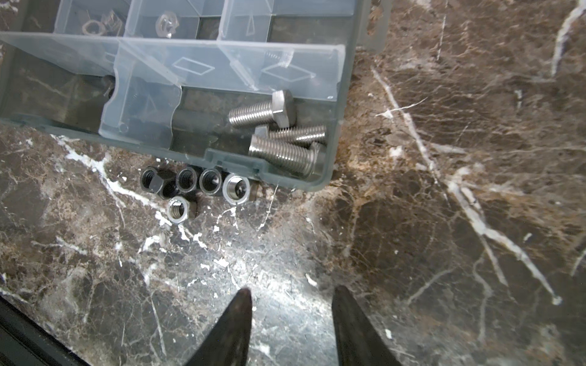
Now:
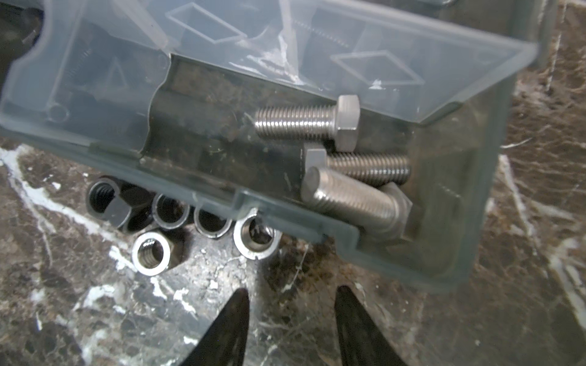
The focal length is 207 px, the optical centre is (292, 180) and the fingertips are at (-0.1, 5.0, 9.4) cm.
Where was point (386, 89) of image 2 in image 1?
[301, 83]
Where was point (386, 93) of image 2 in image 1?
[303, 85]
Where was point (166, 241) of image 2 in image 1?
[185, 201]
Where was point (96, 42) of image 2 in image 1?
[139, 87]
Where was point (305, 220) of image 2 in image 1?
[244, 162]
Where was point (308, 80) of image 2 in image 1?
[261, 87]
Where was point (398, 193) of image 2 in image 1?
[313, 147]
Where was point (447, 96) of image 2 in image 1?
[331, 80]
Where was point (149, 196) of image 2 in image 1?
[174, 174]
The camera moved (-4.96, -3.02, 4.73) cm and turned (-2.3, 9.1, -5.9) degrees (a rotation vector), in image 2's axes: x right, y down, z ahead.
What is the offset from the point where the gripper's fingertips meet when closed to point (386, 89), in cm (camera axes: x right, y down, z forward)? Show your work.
Match in image 1: (301, 83)
Lens distortion: small
Corrected for the turn = (301, 83) rotated by (2.3, -9.1, 5.9) degrees = (279, 72)
Disparity in x = 279 - 386 = -107 px
Pixels from centre = 279 - 292 = -13 px
Depth = (focal length · move right - pixels from centre · move ahead) / disparity = (207 · (-4.96) - (-13) · 4.73) / (-107) = (-1026.72 - (-61.49)) / (-107) = -965.23 / (-107) = 9.0 cm
Right of the camera ≈ 4.1 cm
Down from the camera ≈ -3.7 cm
From the fingertips = (right, down, depth) - fingertips = (4.1, -3.7, 9.0) - (-0.1, 5.0, 9.4) = (4.2, -8.7, -0.4) cm
Between the fingers? no
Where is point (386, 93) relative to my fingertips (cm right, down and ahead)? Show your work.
Match in image 1: (303, 85)
Lens distortion: small
Corrected for the turn = (303, 85) rotated by (2.3, -9.1, 5.9) degrees = (280, 75)
Disparity in x = 280 - 386 = -106 px
Pixels from centre = 280 - 292 = -12 px
Depth = (focal length · move right - pixels from centre · move ahead) / disparity = (207 · (-4.96) - (-12) · 4.73) / (-106) = (-1026.72 - (-56.76)) / (-106) = -969.96 / (-106) = 9.2 cm
Right of the camera ≈ 4.2 cm
Down from the camera ≈ -3.6 cm
From the fingertips = (right, down, depth) - fingertips = (4.2, -3.6, 9.2) - (-0.1, 5.0, 9.4) = (4.3, -8.6, -0.2) cm
Between the fingers? no
